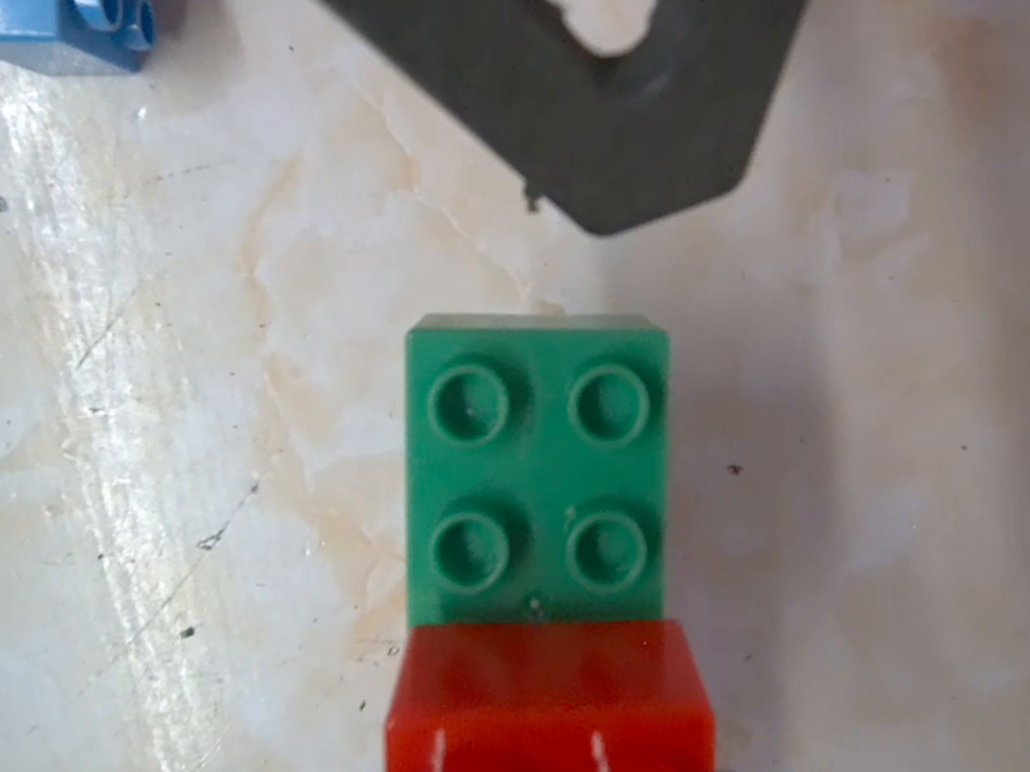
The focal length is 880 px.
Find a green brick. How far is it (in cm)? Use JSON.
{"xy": [535, 395], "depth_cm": 10.5}
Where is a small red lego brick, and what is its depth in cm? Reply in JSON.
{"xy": [552, 721], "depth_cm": 8.5}
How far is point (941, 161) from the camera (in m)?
0.186
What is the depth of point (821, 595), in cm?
19.3
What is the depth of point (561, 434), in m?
0.105
